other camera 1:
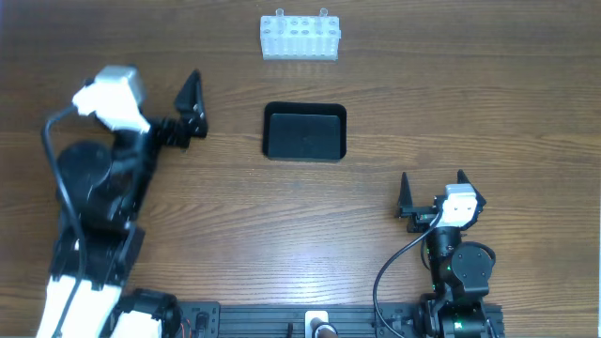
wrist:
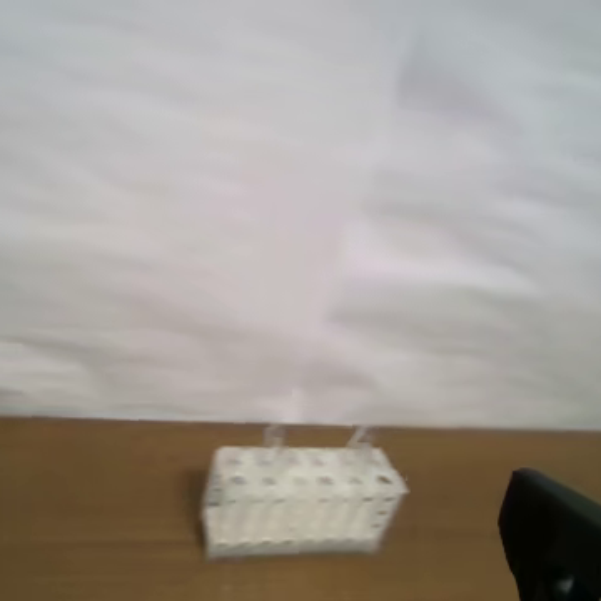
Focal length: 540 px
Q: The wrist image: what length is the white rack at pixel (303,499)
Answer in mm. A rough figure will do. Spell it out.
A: One hundred eighty-eight millimetres.
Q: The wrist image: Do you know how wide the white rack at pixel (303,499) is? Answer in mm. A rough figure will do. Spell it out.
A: Ninety-nine millimetres.
